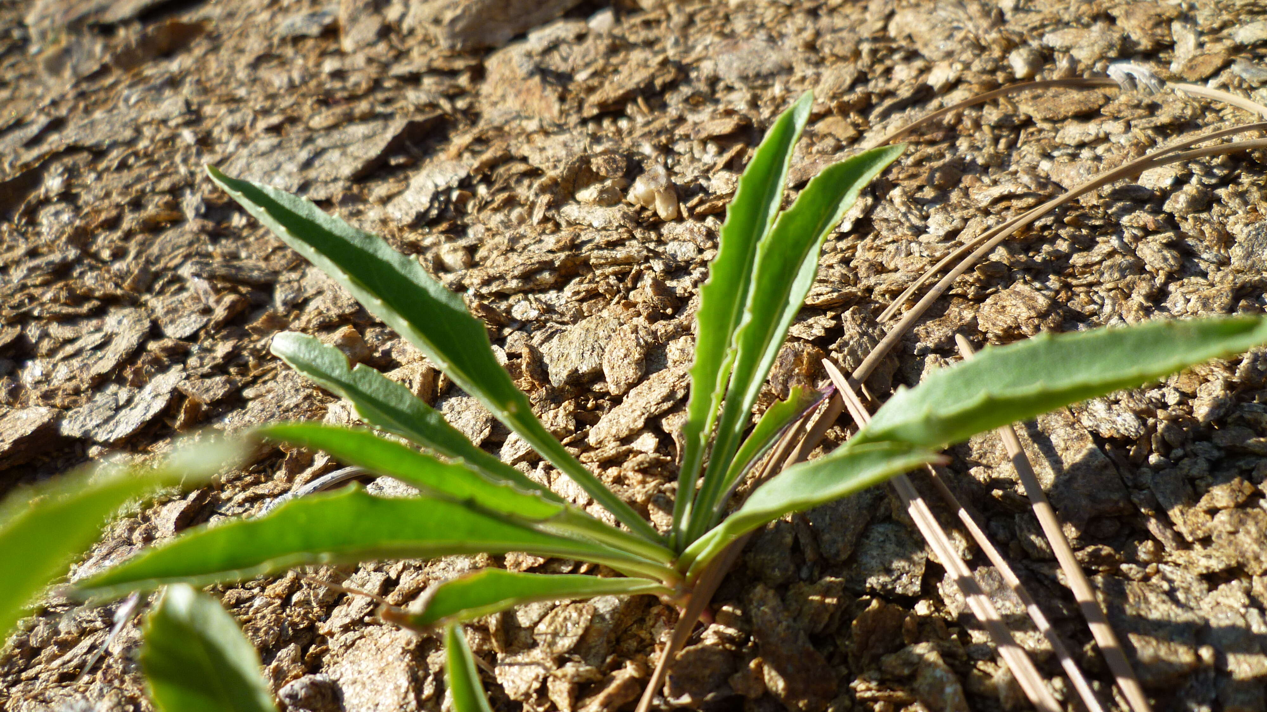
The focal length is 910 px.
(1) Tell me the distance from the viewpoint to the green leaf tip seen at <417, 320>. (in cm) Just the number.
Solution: 10.7
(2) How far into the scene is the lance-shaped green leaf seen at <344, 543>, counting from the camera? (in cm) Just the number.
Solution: 7.9
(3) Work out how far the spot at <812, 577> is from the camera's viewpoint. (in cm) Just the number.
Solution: 10.8
